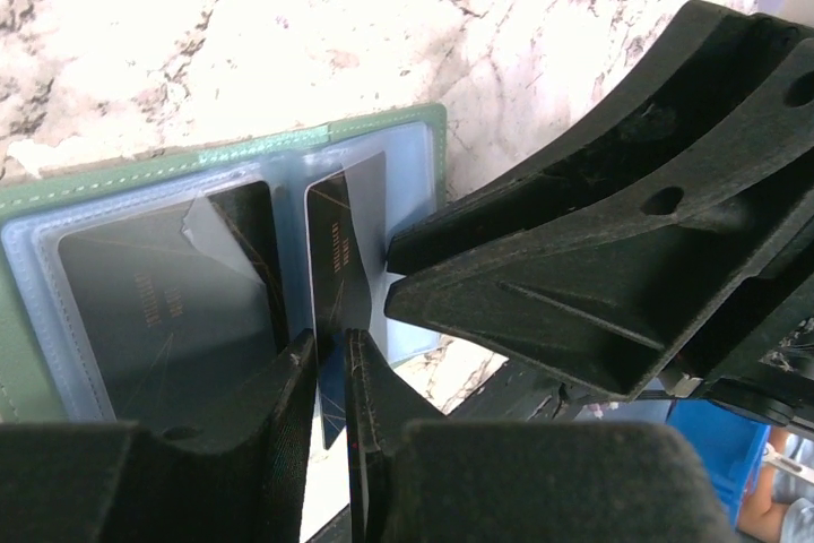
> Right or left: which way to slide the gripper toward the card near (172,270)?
left
